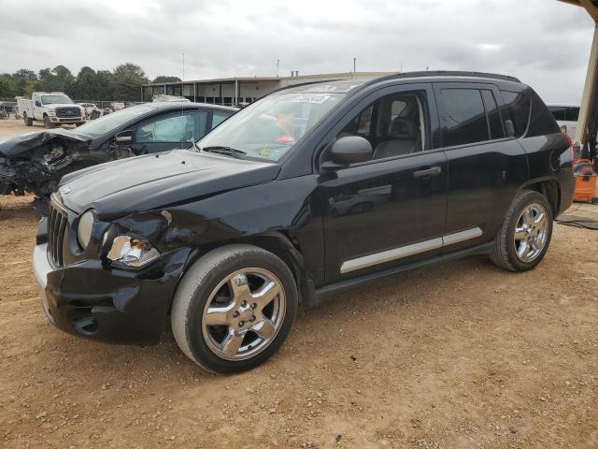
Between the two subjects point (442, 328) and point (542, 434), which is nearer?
point (542, 434)

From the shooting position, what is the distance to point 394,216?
11.1ft

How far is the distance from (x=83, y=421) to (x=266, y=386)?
3.22 ft

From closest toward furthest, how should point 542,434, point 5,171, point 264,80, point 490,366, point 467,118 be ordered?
point 542,434
point 490,366
point 467,118
point 5,171
point 264,80

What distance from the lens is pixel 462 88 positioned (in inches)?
155

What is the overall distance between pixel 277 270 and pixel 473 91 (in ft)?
7.99

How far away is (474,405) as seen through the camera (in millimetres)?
2615

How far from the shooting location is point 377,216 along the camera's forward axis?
3283 mm

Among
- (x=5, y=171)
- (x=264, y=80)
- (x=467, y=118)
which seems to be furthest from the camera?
(x=264, y=80)

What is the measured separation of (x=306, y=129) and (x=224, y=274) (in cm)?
118

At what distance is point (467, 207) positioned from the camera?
3.85 meters

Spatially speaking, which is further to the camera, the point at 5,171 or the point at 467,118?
the point at 5,171

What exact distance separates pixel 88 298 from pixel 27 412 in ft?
2.25

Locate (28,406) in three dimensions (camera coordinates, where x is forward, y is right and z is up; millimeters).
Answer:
(2566, -1468, -986)

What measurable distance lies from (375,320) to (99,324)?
1985mm

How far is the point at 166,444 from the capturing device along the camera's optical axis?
2.30 meters

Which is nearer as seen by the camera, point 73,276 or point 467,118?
point 73,276

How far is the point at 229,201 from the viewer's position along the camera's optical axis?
2.73m

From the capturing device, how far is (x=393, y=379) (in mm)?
2859

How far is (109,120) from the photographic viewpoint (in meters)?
6.91

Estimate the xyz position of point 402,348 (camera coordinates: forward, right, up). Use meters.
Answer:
(3.22, 0.70, -0.84)

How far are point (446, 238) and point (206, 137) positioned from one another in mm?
2170

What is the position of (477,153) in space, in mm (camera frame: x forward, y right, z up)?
(3869, 1464, 577)
